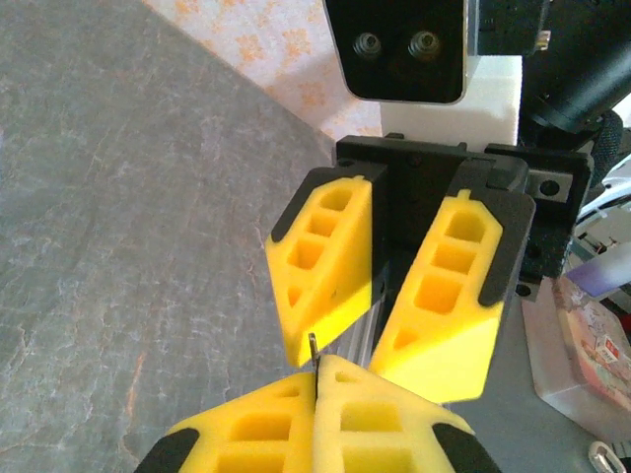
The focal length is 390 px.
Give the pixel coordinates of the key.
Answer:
(313, 347)

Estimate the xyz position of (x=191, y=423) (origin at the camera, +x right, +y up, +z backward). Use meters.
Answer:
(-0.020, -0.032, -0.066)

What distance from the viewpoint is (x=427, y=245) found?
111 mm

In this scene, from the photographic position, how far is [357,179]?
0.139 metres

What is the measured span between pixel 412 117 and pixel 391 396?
0.395 ft

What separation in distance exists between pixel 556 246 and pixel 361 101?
643 millimetres

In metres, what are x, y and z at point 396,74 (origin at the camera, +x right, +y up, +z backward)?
(0.029, 0.055, -0.129)

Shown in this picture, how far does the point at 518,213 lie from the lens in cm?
11.1

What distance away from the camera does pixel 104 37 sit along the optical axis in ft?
1.885

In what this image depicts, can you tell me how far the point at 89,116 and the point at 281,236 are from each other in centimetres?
45.9

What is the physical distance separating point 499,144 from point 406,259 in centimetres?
5.8

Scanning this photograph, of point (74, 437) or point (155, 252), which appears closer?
point (74, 437)

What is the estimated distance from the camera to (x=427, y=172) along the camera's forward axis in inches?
5.66

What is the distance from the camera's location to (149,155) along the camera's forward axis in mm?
490

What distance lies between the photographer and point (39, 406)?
0.955ft

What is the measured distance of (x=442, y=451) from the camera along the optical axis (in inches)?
2.20

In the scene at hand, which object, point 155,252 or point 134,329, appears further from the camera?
point 155,252
